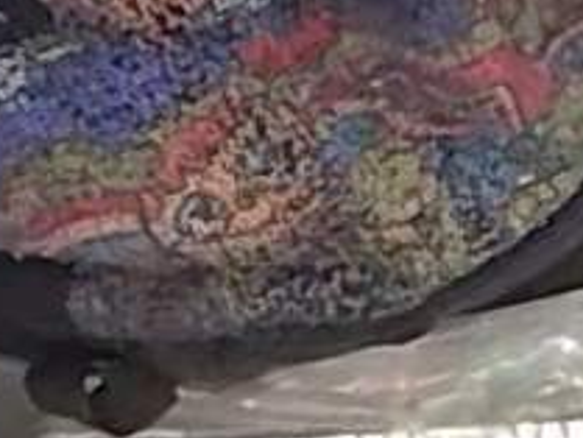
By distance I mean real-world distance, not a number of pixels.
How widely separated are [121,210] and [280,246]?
0.040 metres

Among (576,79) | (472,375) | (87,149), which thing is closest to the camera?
(87,149)

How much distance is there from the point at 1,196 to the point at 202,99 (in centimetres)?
4.7

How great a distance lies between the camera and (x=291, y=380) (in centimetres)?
60.4

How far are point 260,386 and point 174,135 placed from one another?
0.915ft

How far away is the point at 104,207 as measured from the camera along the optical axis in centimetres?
34.5

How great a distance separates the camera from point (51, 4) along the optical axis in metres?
0.295

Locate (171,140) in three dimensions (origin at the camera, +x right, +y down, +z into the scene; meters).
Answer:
(-0.026, -0.017, 0.341)

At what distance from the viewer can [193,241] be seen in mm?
360

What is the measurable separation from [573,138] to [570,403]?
0.807 feet

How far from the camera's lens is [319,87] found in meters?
0.346

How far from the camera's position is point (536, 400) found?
60.5 cm

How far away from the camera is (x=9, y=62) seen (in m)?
0.303

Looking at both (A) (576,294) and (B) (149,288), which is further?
(A) (576,294)

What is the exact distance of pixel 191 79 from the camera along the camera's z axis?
13.01 inches

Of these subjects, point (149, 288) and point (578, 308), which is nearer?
point (149, 288)

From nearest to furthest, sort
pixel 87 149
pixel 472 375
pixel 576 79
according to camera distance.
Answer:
pixel 87 149 → pixel 576 79 → pixel 472 375

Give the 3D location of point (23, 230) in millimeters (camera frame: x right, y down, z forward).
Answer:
(-58, 2, 338)

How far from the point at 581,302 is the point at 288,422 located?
0.123 m

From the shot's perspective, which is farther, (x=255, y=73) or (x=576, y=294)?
(x=576, y=294)

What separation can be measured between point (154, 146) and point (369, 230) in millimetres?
62

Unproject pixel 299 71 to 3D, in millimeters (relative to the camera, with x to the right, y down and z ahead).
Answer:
(2, -32, 340)

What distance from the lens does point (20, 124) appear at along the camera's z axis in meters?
0.317
